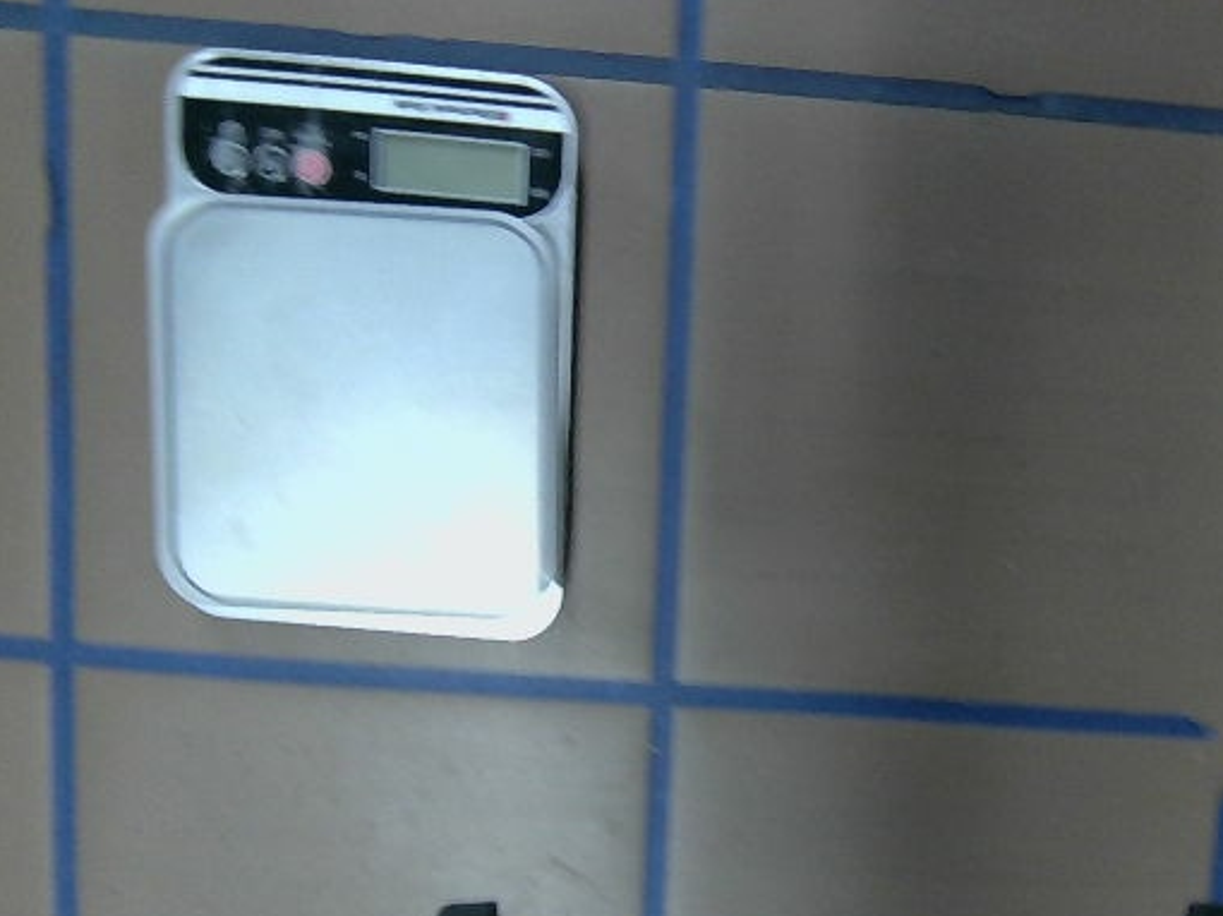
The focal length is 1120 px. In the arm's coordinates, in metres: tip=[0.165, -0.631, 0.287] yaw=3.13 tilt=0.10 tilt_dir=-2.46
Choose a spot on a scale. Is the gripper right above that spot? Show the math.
Scale: at (365, 231)
Where the gripper would land: (725, 558)
Offset right in the picture ≈ -0.131 m
Offset up in the picture ≈ 0.126 m
Picture right, in the arm's axes = (cos(yaw), sin(yaw)) = (cos(3.13), sin(3.13)) = (-1.000, 0.012)
Picture up, in the arm's axes = (-sin(yaw), cos(yaw)) = (-0.012, -1.000)
Move = offset right × picture right + offset up × picture up = -0.131 × (-1.000, 0.012) + 0.126 × (-0.012, -1.000) = (0.129, -0.128) m
Target = tip + move = (0.165, -0.631) + (0.129, -0.128) = (0.294, -0.759) m
Length of the move = √(0.129² + (-0.128)²) = 0.182 m
Lined up (within 0.02 m)? 0.182 ≥ 0.02, so no
